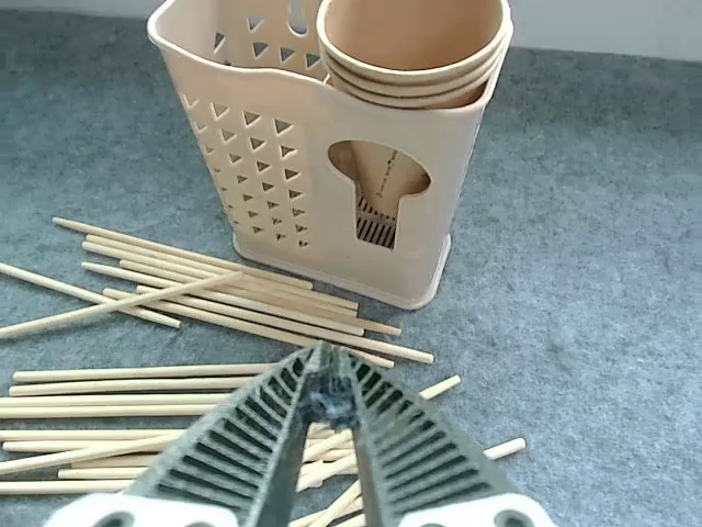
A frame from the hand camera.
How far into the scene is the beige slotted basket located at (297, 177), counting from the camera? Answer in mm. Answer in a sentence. In this image, the depth of the beige slotted basket located at (297, 177) is roughly 249mm.
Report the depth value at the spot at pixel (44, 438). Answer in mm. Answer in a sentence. The camera is separated from the spot at pixel (44, 438) by 271mm.
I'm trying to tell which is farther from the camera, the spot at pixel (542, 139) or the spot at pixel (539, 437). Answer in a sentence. Between the spot at pixel (542, 139) and the spot at pixel (539, 437), the object deeper in the scene is the spot at pixel (542, 139).
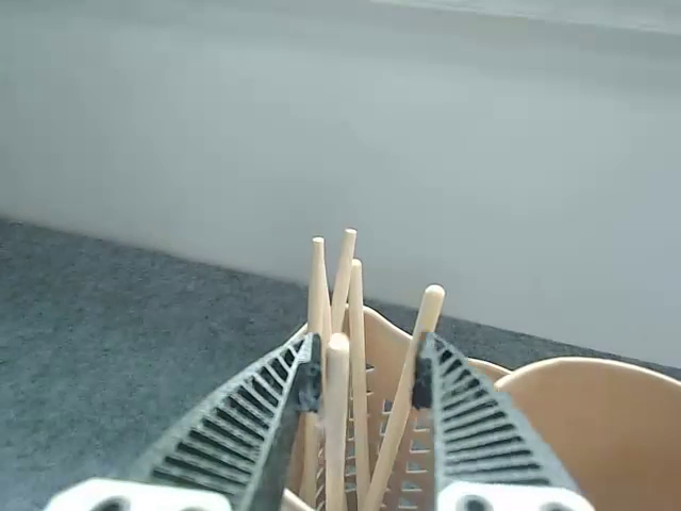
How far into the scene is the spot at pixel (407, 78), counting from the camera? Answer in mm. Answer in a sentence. In this image, the depth of the spot at pixel (407, 78) is roughly 316mm.
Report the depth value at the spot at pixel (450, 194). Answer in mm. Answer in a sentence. The camera is separated from the spot at pixel (450, 194) by 356mm.
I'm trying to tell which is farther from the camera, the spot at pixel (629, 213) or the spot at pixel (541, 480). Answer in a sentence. Between the spot at pixel (629, 213) and the spot at pixel (541, 480), the object deeper in the scene is the spot at pixel (629, 213).
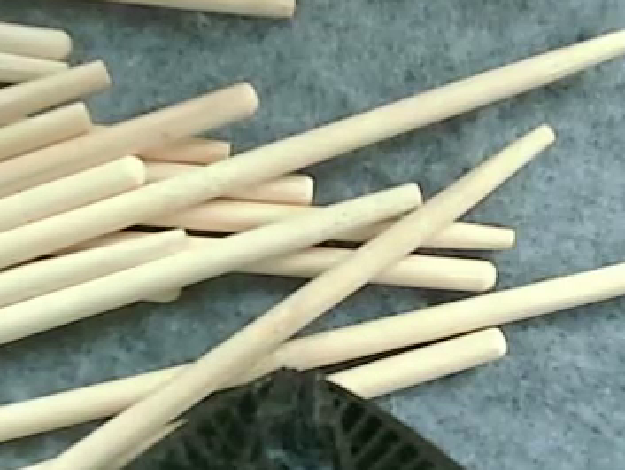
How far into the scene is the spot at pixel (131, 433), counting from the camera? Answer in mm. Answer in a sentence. In this image, the depth of the spot at pixel (131, 433) is roughly 129mm.
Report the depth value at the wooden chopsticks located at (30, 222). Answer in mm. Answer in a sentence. The camera is separated from the wooden chopsticks located at (30, 222) by 134mm.
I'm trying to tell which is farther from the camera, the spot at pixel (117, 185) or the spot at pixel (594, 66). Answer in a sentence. Between the spot at pixel (117, 185) and the spot at pixel (594, 66), the object deeper in the scene is the spot at pixel (594, 66).
